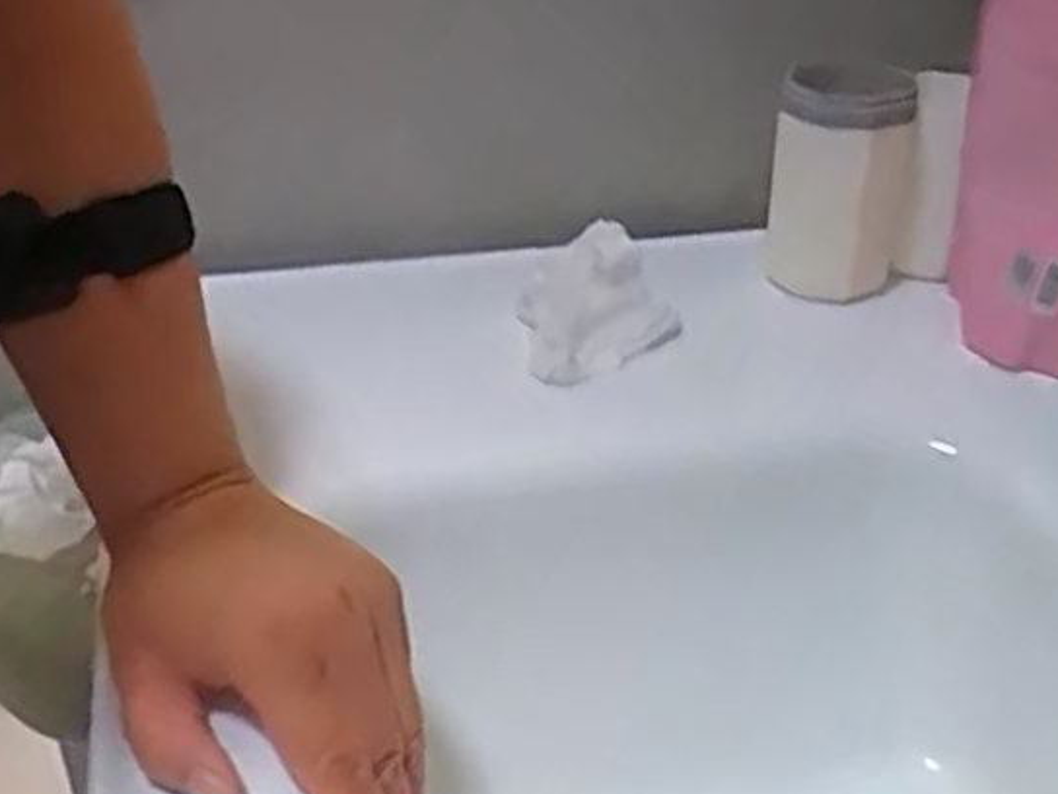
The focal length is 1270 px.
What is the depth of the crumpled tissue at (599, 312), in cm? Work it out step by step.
Edges: (530, 373), (658, 294)
Physical size ≈ 7.5 cm
Size in the image = sqrt((658 - 530)^2 + (373 - 294)^2) = 150 px
Depth = focal length * physical size / size in the image = 1270 * 7.5 / 150 = 63.5 cm
